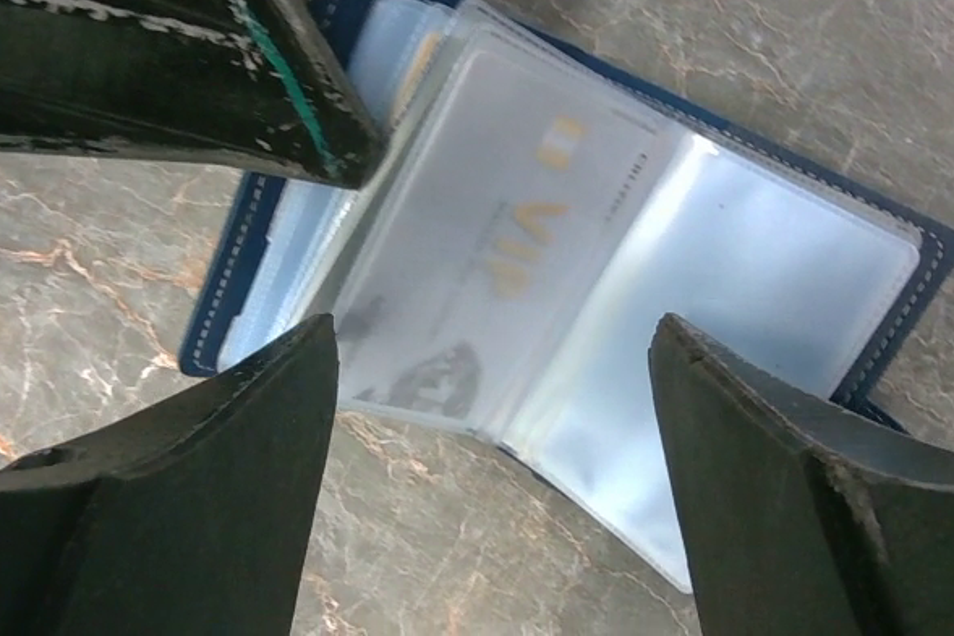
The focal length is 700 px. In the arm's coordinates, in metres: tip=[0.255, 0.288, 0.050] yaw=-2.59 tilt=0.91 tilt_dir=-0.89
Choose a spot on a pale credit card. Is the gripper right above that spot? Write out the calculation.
Pale credit card: pixel (532, 232)
Going straight down, the gripper lands at: (505, 321)
Error right in the image ≈ 0.007 m
Error up in the image ≈ 0.021 m
Image right, in the arm's axes = (cos(yaw), sin(yaw)) = (cos(-2.59), sin(-2.59)) = (-0.852, -0.524)
Image up, in the arm's axes = (-sin(yaw), cos(yaw)) = (0.524, -0.852)
Move = error right · image right + error up · image up = 0.007 · (-0.852, -0.524) + 0.021 · (0.524, -0.852) = (0.005, -0.022) m
Goal = tip + move = (0.255, 0.288) + (0.005, -0.022) = (0.260, 0.266) m
Length of the move = √(0.005² + (-0.022)²) = 0.023 m
Lined up (within 0.02 m)? 0.023 ≥ 0.02, so no
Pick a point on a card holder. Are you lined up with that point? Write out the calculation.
Card holder: pixel (789, 250)
Going straight down, the gripper lands at: (505, 321)
Error right in the image ≈ 0.062 m
Error up in the image ≈ 0.017 m
Image right, in the arm's axes = (cos(yaw), sin(yaw)) = (cos(-2.59), sin(-2.59)) = (-0.852, -0.524)
Image up, in the arm's axes = (-sin(yaw), cos(yaw)) = (0.524, -0.852)
Move = error right · image right + error up · image up = 0.062 · (-0.852, -0.524) + 0.017 · (0.524, -0.852) = (-0.044, -0.047) m
Goal = tip + move = (0.255, 0.288) + (-0.044, -0.047) = (0.211, 0.241) m
Length of the move = √((-0.044)² + (-0.047)²) = 0.064 m
Lined up (within 0.02 m)? 0.064 ≥ 0.02, so no
